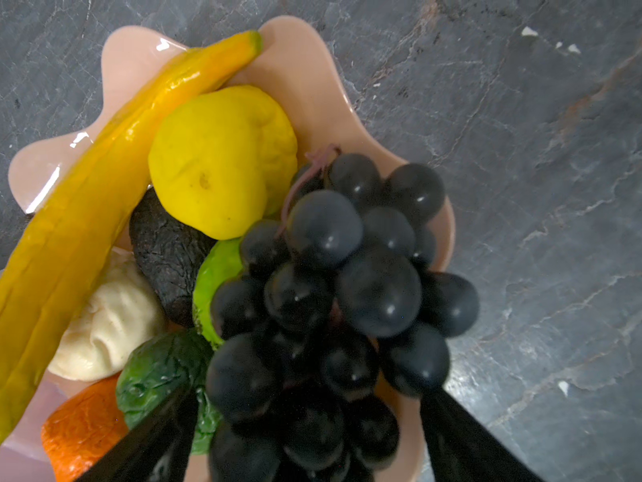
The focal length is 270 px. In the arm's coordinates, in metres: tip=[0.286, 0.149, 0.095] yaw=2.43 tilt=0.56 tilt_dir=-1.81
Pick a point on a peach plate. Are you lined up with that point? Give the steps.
Peach plate: at (292, 45)
Going straight down, the gripper lands at: (344, 324)
Gap right in the image ≈ -0.012 m
Gap up in the image ≈ 0.131 m
Image right, in the arm's axes = (cos(yaw), sin(yaw)) = (cos(2.43), sin(2.43)) = (-0.757, 0.653)
Image up, in the arm's axes = (-sin(yaw), cos(yaw)) = (-0.653, -0.757)
Move = gap right * image right + gap up * image up = -0.012 * (-0.757, 0.653) + 0.131 * (-0.653, -0.757) = (-0.076, -0.107) m
Target = tip + move = (0.286, 0.149) + (-0.076, -0.107) = (0.210, 0.042) m
Length of the move = sqrt((-0.076)^2 + (-0.107)^2) = 0.131 m
Lined up (within 0.02 m)? 0.131 >= 0.02, so no
